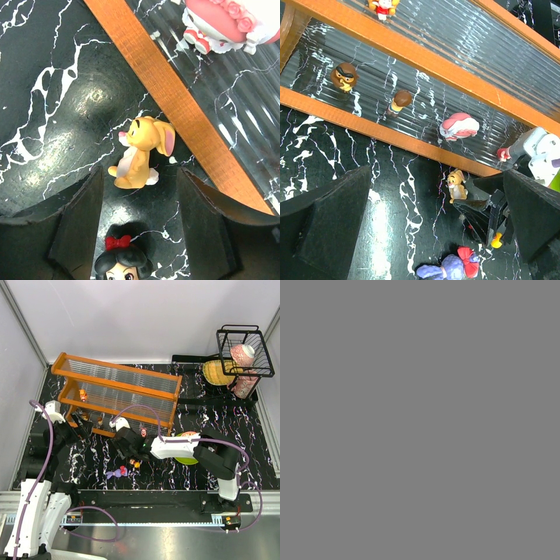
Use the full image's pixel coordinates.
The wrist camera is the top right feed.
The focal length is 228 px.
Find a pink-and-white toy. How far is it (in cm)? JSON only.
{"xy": [459, 126], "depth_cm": 32.4}
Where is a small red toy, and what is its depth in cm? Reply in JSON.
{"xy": [503, 154], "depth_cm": 40.1}
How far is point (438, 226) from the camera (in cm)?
35.5
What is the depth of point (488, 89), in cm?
25.0
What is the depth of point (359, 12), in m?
0.21
